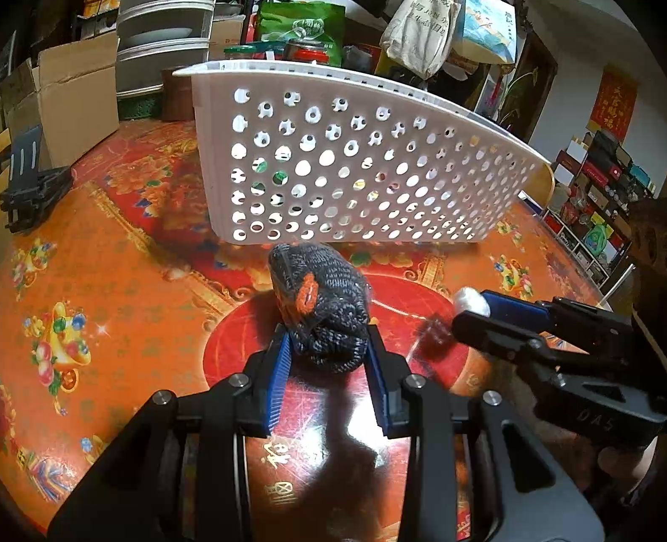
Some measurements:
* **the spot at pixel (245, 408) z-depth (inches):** 2.7
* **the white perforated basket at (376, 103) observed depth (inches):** 4.2
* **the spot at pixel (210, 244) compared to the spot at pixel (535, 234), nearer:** spot at pixel (210, 244)
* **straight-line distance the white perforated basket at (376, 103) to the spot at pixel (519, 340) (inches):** 5.4
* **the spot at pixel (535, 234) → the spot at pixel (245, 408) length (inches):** 18.7
